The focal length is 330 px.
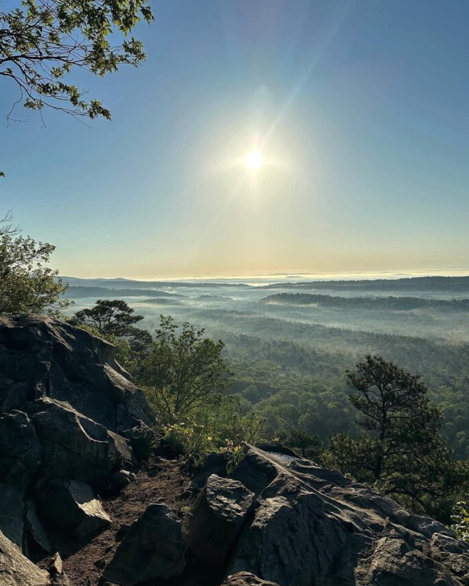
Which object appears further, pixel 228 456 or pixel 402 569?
pixel 228 456

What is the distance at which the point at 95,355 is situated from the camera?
1469cm

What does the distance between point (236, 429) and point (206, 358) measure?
17.6 m

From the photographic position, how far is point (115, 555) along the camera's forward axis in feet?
24.7

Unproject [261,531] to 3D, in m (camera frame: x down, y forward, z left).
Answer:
(5.18, 7.36, -0.60)

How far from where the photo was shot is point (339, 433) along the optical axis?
28295mm

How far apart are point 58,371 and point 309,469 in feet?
31.4

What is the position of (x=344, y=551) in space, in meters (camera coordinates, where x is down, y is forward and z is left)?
(5.66, 7.43, -2.41)

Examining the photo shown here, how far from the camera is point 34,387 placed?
10944 mm

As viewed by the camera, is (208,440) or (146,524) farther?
(208,440)

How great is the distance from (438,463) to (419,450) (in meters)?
1.31

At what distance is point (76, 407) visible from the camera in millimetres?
12204

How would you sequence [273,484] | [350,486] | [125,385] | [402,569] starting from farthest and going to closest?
[125,385] → [350,486] → [273,484] → [402,569]

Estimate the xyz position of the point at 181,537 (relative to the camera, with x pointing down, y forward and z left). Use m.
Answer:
(5.50, 7.63, 1.20)

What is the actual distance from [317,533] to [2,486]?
7.54 metres

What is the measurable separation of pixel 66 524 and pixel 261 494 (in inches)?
199

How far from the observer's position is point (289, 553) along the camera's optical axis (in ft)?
23.6

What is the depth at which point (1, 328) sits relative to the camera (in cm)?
1181

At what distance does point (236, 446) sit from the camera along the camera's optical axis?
1215cm

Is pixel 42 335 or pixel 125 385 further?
pixel 125 385

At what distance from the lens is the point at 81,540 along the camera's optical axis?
336 inches

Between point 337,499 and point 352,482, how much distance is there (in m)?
1.69

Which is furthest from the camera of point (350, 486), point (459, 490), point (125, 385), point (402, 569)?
point (459, 490)
